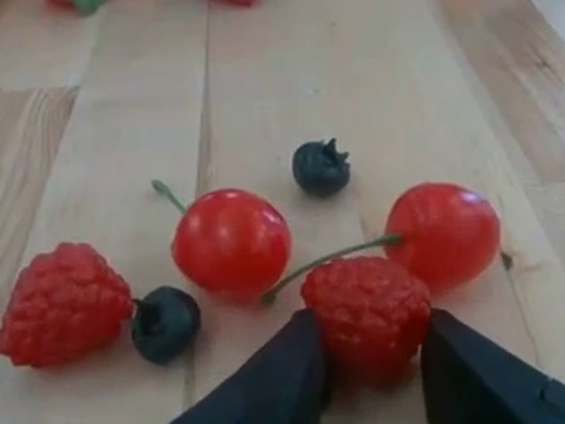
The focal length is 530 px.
Turning the image 90 degrees clockwise, in which half would the red raspberry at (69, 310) land, bottom or top?
1: top
2: bottom
1: top
If this photo were cut into a left photo and a right photo, which one, right or left, would the red raspberry mostly be missing from?
1: right
2: left
1: right
